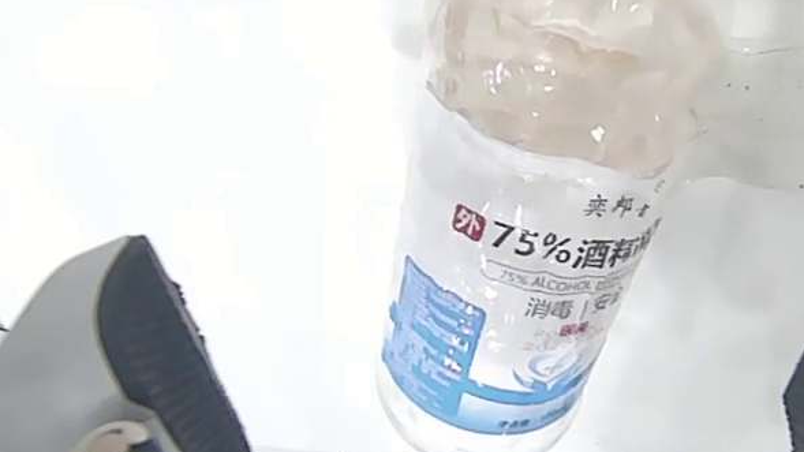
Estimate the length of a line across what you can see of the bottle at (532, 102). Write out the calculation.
Actual size ≈ 5.6 cm
Edges: (426, 82), (696, 134)
Apparent size = √((696 − 426)² + (134 − 82)²) = 275 px
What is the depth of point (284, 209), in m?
0.223
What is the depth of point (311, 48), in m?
0.183
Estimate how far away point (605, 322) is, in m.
0.164
